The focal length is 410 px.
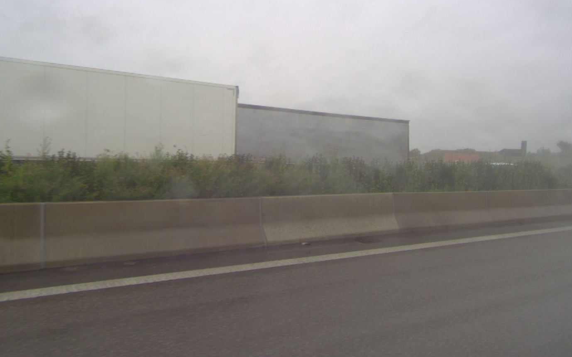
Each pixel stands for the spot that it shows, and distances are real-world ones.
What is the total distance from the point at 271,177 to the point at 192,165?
1609mm

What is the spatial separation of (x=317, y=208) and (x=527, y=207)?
7.68 m

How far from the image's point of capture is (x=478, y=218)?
10.9 metres

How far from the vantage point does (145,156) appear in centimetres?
1355

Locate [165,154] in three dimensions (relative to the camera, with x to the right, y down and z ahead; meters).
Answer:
(-4.18, -0.80, 13.81)

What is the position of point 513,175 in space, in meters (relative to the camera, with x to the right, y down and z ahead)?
(6.77, -0.10, 12.94)

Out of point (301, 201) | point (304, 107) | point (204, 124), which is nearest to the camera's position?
point (301, 201)

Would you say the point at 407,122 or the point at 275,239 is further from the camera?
the point at 407,122

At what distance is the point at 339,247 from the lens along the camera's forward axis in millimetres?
8344

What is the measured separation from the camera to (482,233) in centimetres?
928

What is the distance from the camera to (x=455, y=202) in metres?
10.8

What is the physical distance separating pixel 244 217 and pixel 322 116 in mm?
16916

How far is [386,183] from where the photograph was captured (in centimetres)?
1003

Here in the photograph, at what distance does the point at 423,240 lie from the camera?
842 centimetres

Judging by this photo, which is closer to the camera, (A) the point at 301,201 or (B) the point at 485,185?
(A) the point at 301,201

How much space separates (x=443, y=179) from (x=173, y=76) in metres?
9.16

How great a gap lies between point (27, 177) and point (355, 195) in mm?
6101

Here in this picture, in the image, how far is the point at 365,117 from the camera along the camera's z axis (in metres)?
25.4

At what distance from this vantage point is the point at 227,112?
1503 centimetres

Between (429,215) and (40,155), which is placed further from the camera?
(40,155)

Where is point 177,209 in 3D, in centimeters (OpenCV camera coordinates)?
(-178, 49, 657)

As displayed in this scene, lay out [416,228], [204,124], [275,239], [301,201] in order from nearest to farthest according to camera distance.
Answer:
[275,239], [301,201], [416,228], [204,124]

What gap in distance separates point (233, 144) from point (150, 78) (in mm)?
3881
